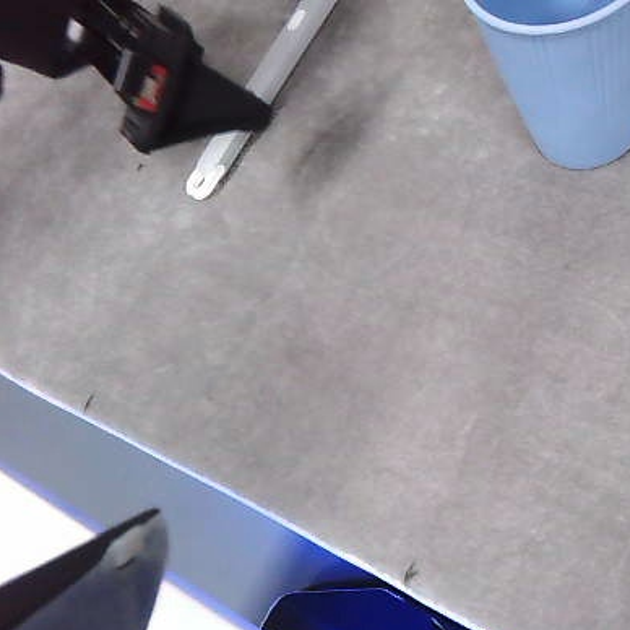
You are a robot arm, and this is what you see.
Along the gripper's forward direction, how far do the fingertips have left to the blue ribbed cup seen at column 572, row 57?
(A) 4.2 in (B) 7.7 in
B
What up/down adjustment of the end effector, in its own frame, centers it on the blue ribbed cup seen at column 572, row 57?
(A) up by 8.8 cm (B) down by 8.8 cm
A
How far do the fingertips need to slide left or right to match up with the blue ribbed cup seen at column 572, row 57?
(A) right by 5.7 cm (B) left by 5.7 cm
A
